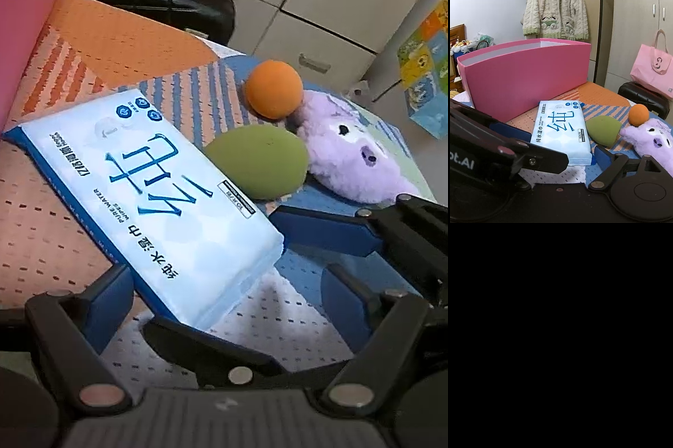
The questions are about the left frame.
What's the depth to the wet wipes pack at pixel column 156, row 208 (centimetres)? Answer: 18 centimetres or so.
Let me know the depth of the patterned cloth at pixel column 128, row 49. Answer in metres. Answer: I'd estimate 0.29 metres.
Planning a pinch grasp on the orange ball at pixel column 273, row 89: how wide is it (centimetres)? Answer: Close to 4 centimetres.
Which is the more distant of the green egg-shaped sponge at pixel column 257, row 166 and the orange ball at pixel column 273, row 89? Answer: Looks like the orange ball.
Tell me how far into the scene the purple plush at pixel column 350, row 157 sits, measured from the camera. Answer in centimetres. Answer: The purple plush at pixel column 350, row 157 sits about 25 centimetres away.
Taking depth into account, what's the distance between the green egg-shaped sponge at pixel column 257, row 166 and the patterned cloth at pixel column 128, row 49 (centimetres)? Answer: Around 14 centimetres, point to point.
